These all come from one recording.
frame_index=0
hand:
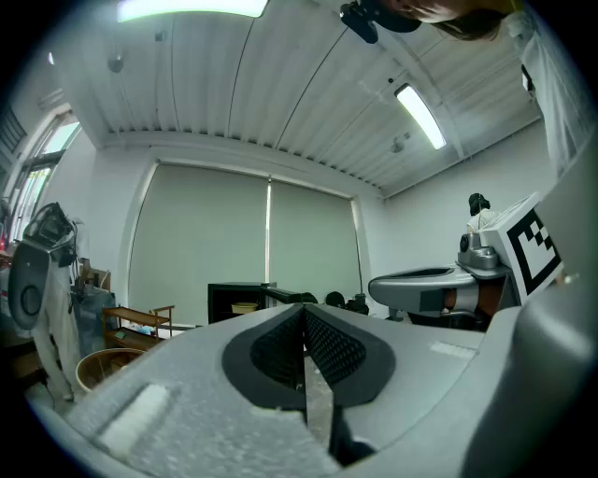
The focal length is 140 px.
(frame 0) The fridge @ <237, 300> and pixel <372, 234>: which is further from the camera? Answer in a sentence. From the camera's viewpoint, the farther of the fridge @ <237, 300> and pixel <372, 234> is pixel <372, 234>.
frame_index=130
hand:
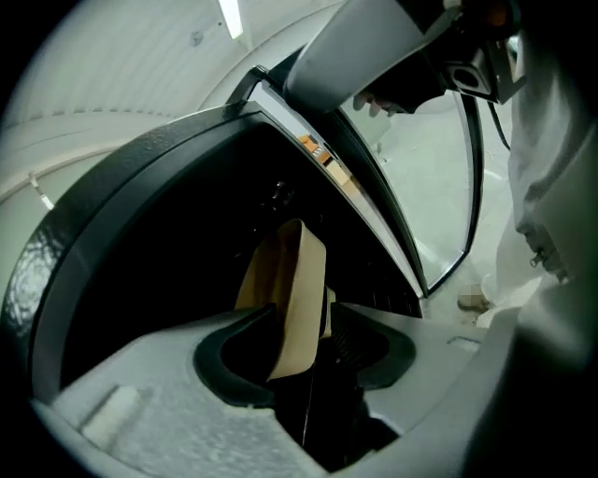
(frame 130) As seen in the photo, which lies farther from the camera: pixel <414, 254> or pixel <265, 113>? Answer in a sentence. Between pixel <265, 113> and pixel <414, 254>, the one that lies farther from the camera is pixel <414, 254>.
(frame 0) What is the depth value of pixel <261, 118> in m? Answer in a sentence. The picture puts pixel <261, 118> at a depth of 1.45 m.
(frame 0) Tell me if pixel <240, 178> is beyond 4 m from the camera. Nope.
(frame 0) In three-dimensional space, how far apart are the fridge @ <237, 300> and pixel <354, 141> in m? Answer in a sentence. The actual distance between the fridge @ <237, 300> and pixel <354, 141> is close to 2.43 m.
